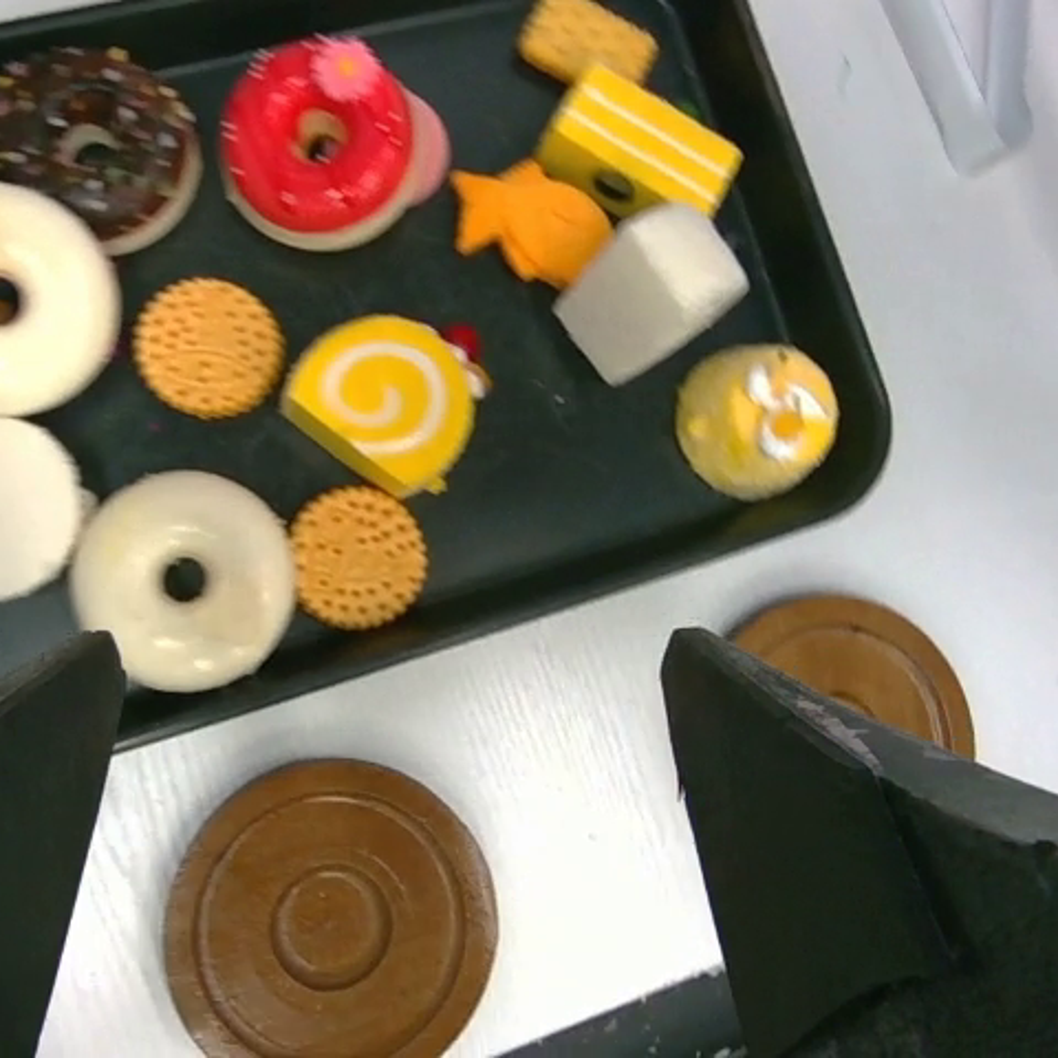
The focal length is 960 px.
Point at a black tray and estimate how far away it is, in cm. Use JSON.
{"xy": [571, 512], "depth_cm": 34.6}
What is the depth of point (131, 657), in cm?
29.0
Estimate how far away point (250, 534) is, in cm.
29.9
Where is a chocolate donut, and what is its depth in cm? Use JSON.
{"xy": [87, 122], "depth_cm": 31.7}
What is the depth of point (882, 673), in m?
0.349
